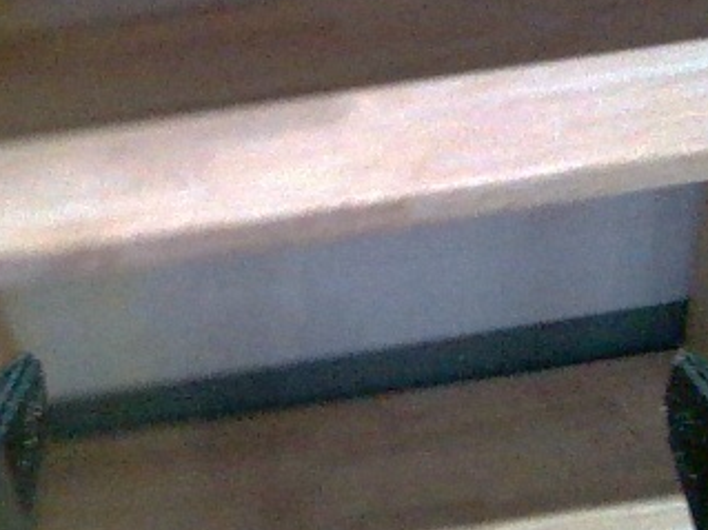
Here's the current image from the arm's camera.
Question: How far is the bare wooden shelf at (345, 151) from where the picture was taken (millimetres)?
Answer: 411 mm

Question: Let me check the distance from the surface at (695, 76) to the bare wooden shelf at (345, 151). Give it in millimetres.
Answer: 175 mm

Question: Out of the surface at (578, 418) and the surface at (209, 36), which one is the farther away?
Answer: the surface at (578, 418)

